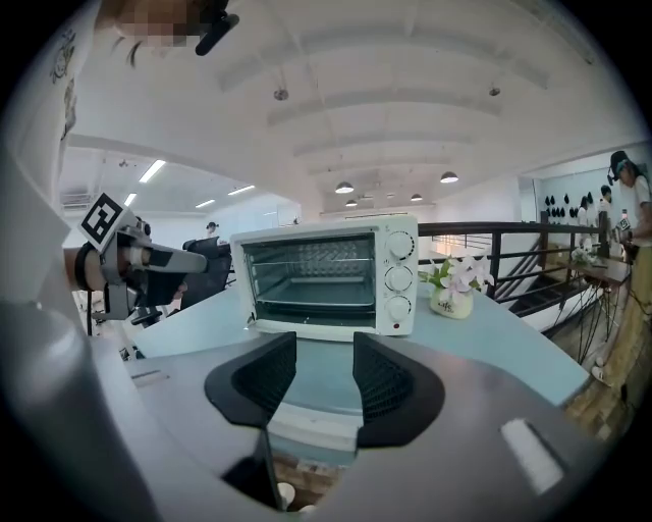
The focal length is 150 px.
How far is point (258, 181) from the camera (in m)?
2.881
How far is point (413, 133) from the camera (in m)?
2.848
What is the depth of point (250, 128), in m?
2.243
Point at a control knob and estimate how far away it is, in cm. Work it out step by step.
Location: (400, 274)
Edge pixels: (386, 278), (412, 278)
Apparent size = 412 - 386 = 26 px
True size: about 4.8 cm
Depth = focal length * true size / apparent size = 150 * 4.8 / 26 = 27.7 cm
